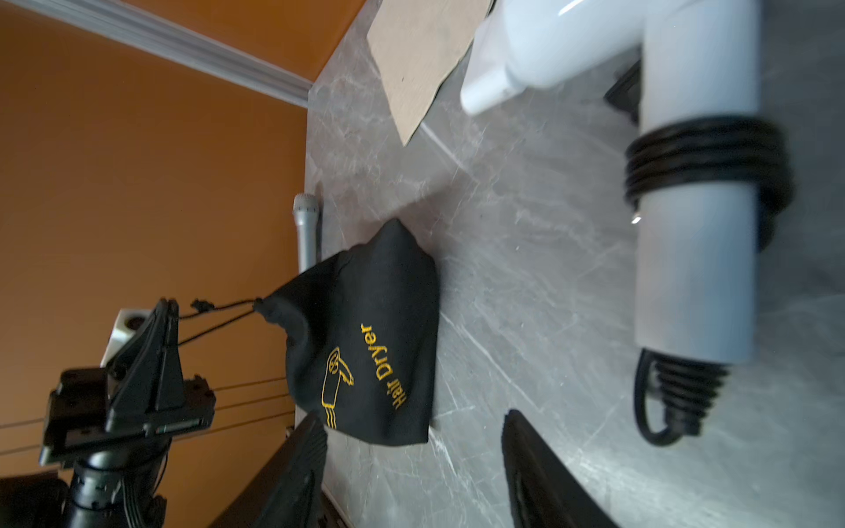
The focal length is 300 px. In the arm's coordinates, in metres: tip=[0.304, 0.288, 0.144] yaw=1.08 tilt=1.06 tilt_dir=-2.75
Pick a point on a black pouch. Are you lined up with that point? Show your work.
Black pouch: pixel (356, 312)
Where the gripper would land if it went straight down: (597, 370)
Offset right in the picture ~ -0.159 m
Offset up in the picture ~ 0.026 m
Picture right, in the arm's axes = (cos(yaw), sin(yaw)) = (cos(1.08), sin(1.08)) = (0.471, 0.882)
Picture up, in the arm's axes = (-sin(yaw), cos(yaw)) = (-0.882, 0.471)
Move = offset right * picture right + offset up * picture up = -0.159 * (0.471, 0.882) + 0.026 * (-0.882, 0.471) = (-0.098, -0.128) m
Target = tip + move = (0.304, 0.288) + (-0.098, -0.128) = (0.206, 0.160) m
Distance to move = sqrt((-0.098)**2 + (-0.128)**2) = 0.161 m
Lined up (within 0.02 m)? 0.161 >= 0.02, so no
